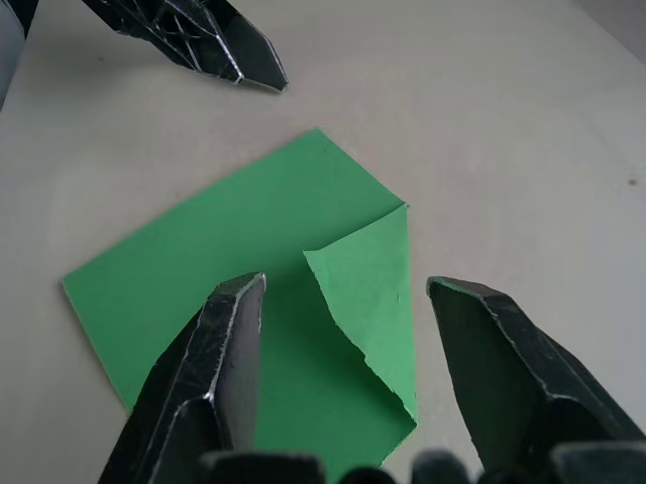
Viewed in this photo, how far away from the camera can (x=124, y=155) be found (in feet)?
0.66

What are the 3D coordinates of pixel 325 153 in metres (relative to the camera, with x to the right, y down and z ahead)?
(0.001, -0.043, 0.202)

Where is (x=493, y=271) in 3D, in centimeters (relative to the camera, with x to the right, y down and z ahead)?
(7.2, 1.4, 16.8)

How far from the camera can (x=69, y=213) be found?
0.603 feet

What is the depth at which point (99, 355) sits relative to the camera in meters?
0.15

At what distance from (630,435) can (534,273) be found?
0.401 feet

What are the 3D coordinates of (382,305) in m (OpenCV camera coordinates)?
(0.022, 0.025, 0.149)

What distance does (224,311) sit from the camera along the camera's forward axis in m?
0.07

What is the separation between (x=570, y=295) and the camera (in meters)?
0.16

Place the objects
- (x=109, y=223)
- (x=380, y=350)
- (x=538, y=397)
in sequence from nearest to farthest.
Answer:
(x=538, y=397) < (x=380, y=350) < (x=109, y=223)

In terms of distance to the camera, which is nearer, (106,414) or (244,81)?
(106,414)

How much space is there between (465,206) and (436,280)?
0.09m

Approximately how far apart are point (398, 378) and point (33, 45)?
298 mm

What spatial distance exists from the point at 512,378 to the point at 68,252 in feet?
0.59

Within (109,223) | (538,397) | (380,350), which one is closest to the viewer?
(538,397)

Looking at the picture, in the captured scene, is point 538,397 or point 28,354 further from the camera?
point 28,354

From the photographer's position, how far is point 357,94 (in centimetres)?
22.5

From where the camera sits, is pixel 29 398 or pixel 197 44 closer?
pixel 29 398

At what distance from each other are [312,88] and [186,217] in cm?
10.6

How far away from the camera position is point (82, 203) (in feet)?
0.61

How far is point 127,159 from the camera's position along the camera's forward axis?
201 mm

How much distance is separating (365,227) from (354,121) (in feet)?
0.23

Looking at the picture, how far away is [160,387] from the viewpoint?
0.197ft
